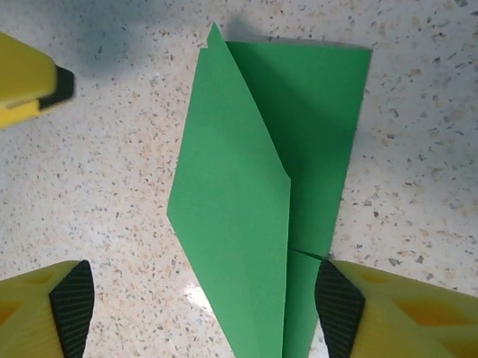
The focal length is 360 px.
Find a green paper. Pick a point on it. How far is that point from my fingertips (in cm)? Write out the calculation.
Where the fingertips would meet: at (204, 278), depth ≈ 9.3 cm
Green paper: at (273, 112), depth ≈ 18.8 cm
Forward = object depth − fingertip depth = 18.8 − 9.3 = 9.5 cm
Right of the fingertips ≈ 3.8 cm
Down from the fingertips ≈ -5.3 cm
Straight-line distance = √(forward² + right² + down²) = √(9.5² + 3.8² + (-5.3)²) = 11.5 cm
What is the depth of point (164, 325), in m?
0.215
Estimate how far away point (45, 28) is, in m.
0.313
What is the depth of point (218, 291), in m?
0.196
